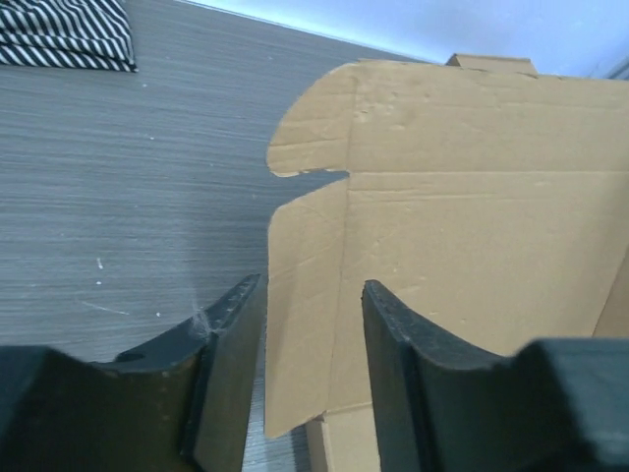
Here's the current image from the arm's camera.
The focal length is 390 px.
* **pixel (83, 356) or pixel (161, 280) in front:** pixel (83, 356)
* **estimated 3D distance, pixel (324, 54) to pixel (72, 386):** 59.1cm
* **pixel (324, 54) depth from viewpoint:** 55.8cm
